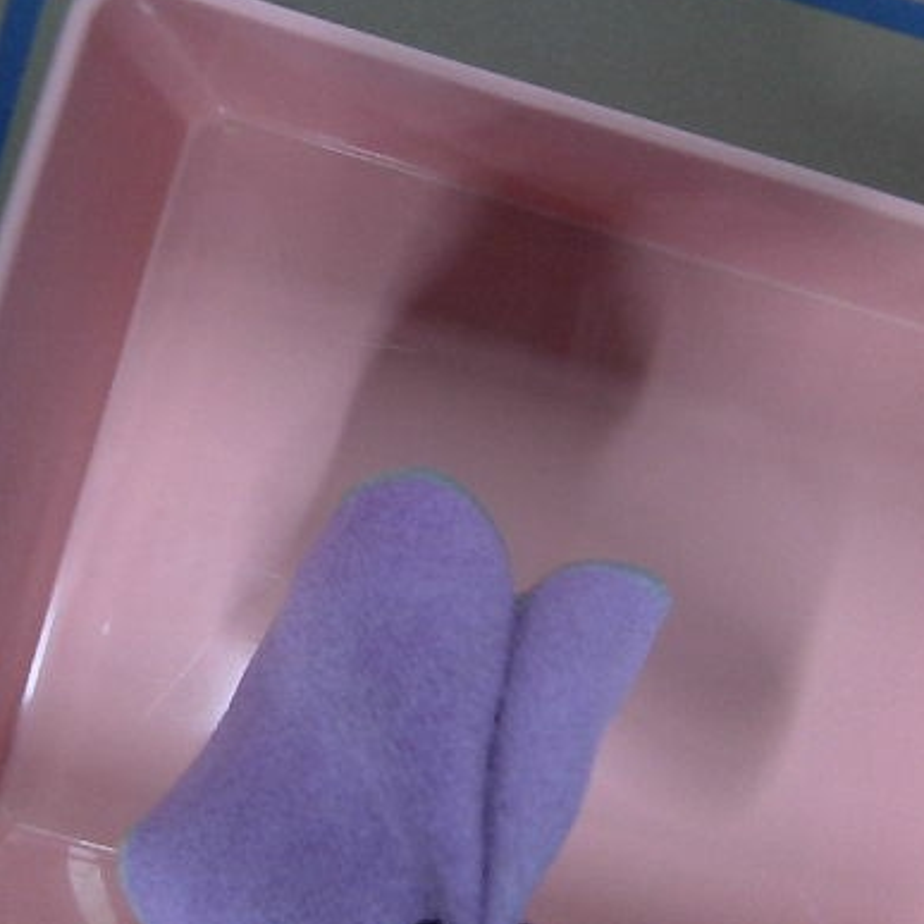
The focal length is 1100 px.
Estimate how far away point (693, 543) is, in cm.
33.3
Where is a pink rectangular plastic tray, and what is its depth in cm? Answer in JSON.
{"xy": [309, 256], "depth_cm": 32.3}
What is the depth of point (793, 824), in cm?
34.0
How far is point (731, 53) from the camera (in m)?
0.326
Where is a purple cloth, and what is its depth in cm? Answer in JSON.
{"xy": [392, 770], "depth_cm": 17.5}
